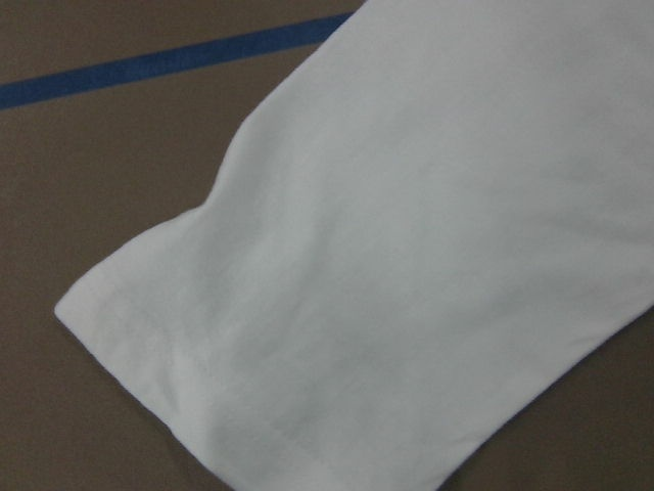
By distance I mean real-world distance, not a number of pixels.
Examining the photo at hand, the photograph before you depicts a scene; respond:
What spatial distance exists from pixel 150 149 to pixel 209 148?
2.1 cm

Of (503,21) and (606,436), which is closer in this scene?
(606,436)

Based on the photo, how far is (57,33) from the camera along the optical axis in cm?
17.6

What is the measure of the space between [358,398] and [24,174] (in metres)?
0.14

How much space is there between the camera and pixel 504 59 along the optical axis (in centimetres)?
17.6

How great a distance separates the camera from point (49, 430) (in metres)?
0.15

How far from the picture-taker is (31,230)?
0.538ft

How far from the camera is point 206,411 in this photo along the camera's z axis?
0.15 meters

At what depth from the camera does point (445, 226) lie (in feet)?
0.54

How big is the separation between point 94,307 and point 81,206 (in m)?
0.04

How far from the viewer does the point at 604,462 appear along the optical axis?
0.504ft

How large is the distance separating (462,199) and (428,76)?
48mm

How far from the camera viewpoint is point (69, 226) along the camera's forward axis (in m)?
0.16

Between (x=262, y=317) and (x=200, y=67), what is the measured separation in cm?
9.5

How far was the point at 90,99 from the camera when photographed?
0.565 ft

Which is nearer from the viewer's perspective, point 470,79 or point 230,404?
point 230,404

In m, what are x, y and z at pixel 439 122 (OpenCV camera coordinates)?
(0.041, -0.045, 0.171)

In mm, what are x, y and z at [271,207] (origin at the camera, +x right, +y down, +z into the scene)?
(-19, -14, 164)

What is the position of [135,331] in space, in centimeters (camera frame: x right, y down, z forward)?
(-6.3, 2.8, 15.7)

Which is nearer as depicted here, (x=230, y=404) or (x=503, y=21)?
(x=230, y=404)

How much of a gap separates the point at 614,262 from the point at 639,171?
0.115 feet
